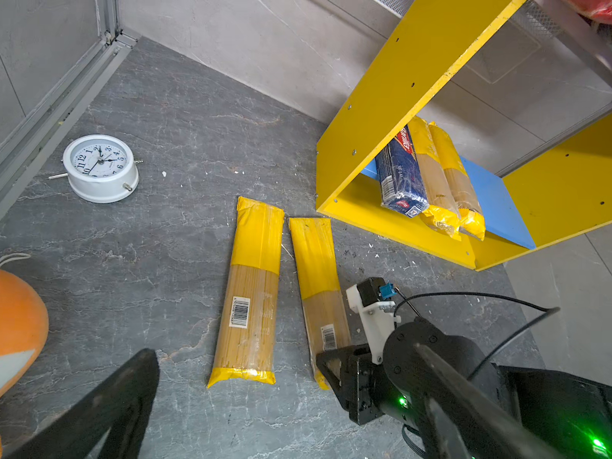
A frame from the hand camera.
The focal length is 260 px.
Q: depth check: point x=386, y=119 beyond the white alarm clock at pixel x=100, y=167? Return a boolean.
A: True
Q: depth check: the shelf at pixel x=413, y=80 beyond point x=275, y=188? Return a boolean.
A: False
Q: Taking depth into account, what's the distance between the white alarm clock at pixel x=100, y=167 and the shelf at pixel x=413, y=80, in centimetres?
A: 45
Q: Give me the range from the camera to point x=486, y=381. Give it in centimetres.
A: 21
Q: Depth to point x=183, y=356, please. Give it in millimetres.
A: 323
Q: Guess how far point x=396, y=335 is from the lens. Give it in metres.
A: 0.25
